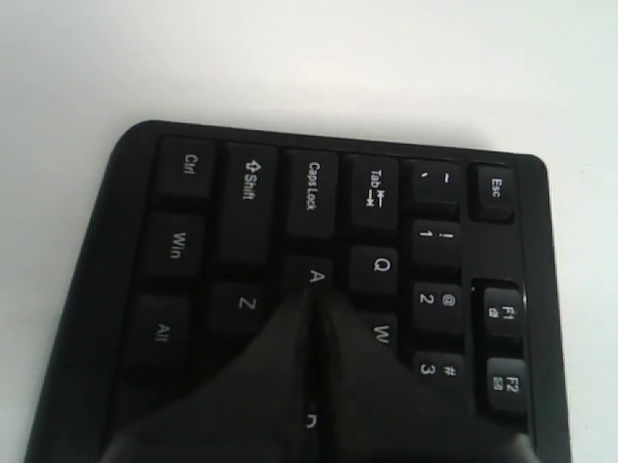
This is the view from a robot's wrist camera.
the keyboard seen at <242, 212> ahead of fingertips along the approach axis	3cm.
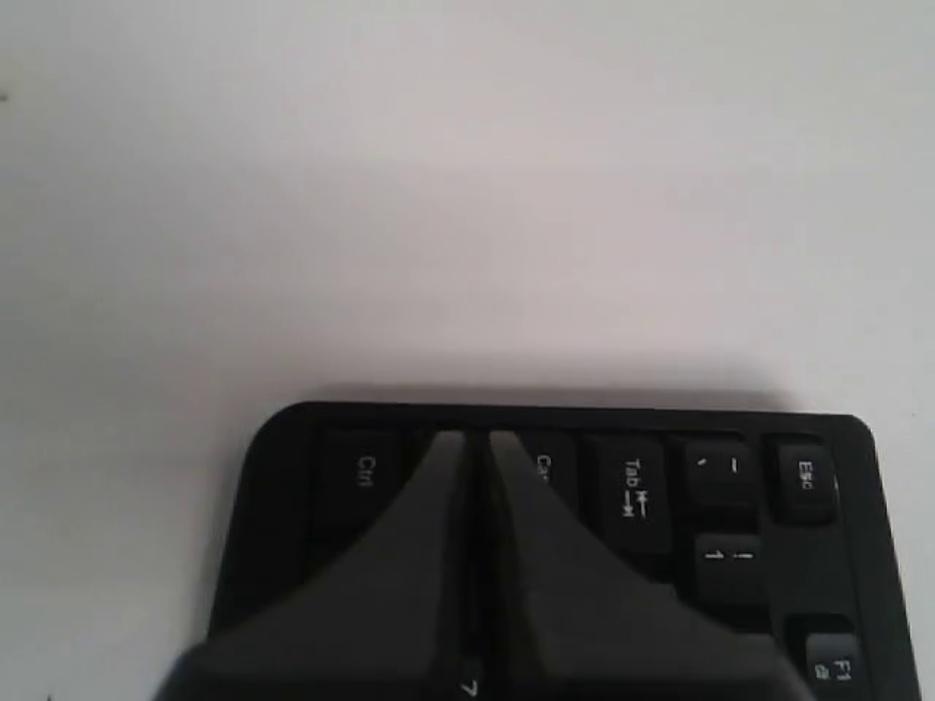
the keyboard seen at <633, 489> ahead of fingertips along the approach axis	3cm.
